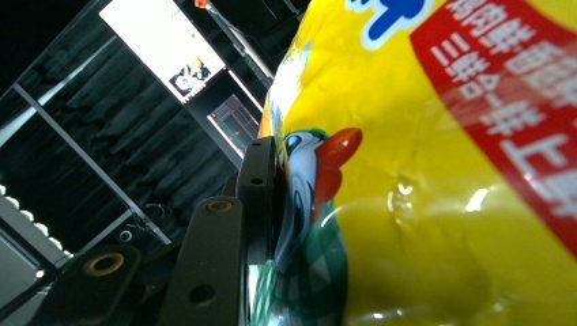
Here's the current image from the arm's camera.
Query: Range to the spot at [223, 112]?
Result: 184.0 centimeters.
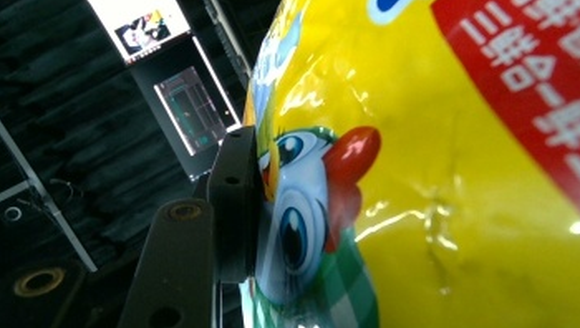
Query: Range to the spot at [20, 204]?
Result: 216.2 centimeters.
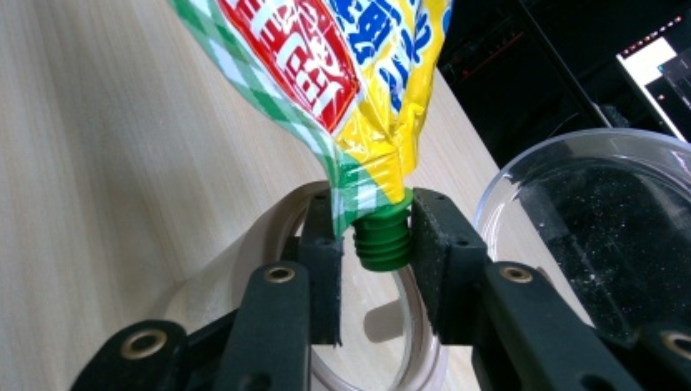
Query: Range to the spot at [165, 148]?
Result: 20.2 centimeters.
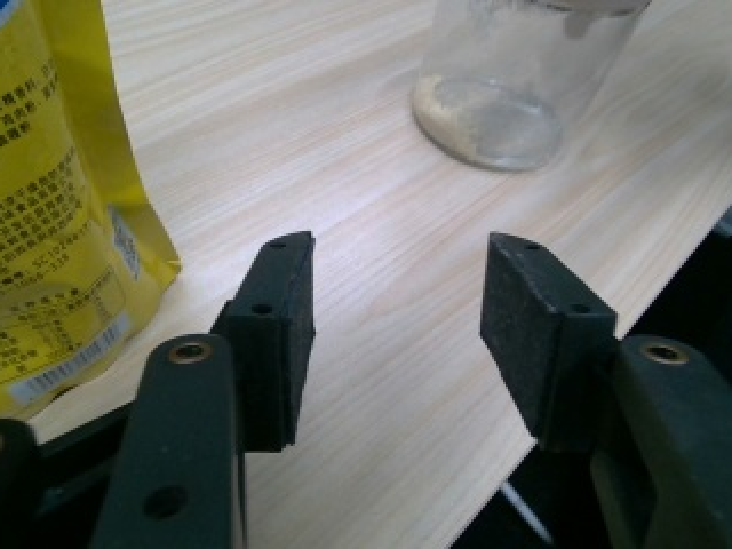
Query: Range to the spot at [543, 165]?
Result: 23.8 centimeters.
